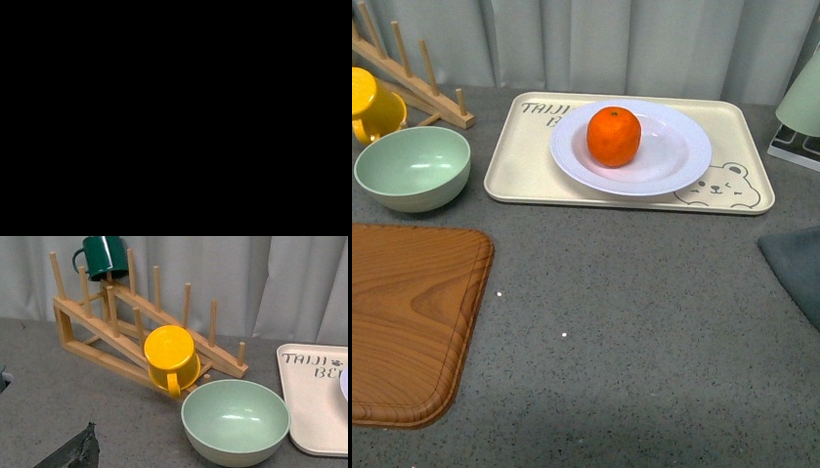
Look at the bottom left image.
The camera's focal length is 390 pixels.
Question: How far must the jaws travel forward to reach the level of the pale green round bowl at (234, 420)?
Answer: Projected onto the approach axis, the distance from the fingertips to the pale green round bowl at (234, 420) comes to 14.0 inches.

